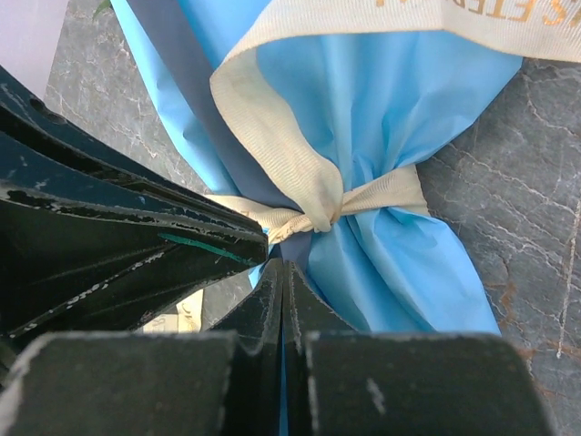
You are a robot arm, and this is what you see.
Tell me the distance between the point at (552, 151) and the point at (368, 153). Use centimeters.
Around 6.9 cm.
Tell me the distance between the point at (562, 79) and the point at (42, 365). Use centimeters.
Around 17.0 cm.
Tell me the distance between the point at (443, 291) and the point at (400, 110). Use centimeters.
Around 6.6 cm.
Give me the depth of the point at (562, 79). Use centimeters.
Around 13.1 cm.
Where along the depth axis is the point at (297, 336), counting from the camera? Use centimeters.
Around 7.3 cm.
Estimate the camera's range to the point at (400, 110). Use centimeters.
Around 13.1 cm.
